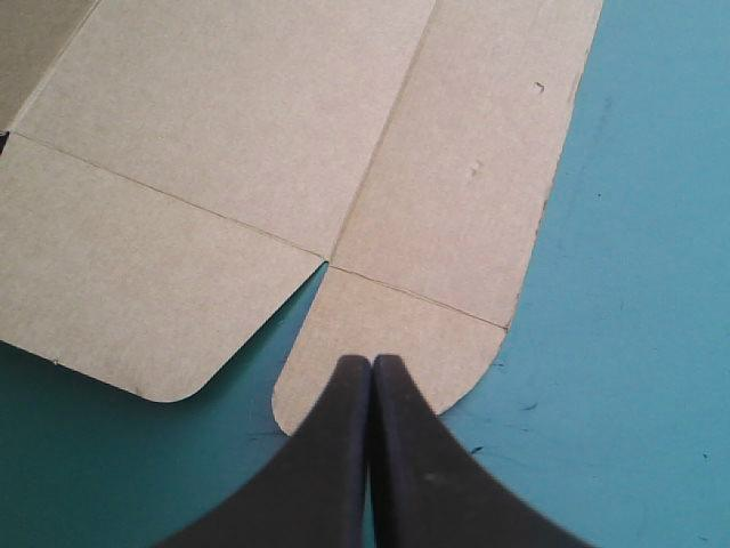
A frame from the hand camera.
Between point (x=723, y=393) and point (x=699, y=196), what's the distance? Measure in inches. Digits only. 3.9
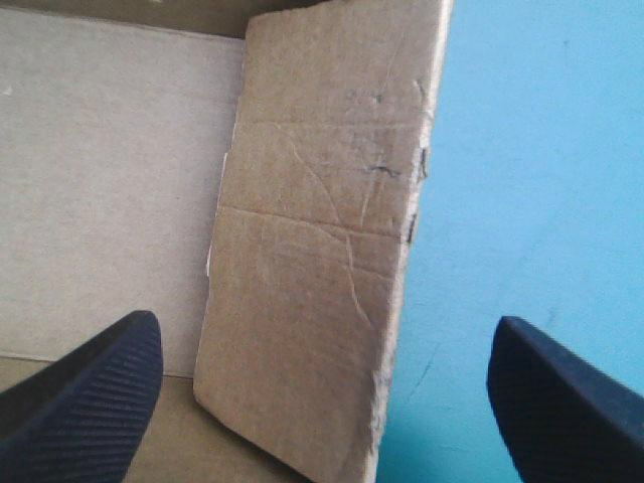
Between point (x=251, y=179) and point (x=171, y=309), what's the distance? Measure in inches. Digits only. 3.6
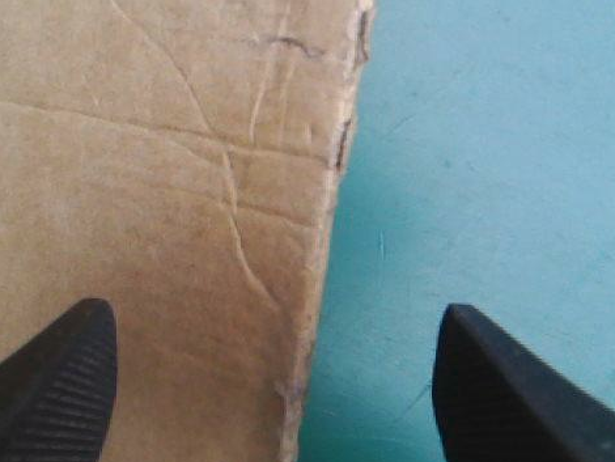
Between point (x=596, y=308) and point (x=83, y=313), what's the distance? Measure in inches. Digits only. 7.5
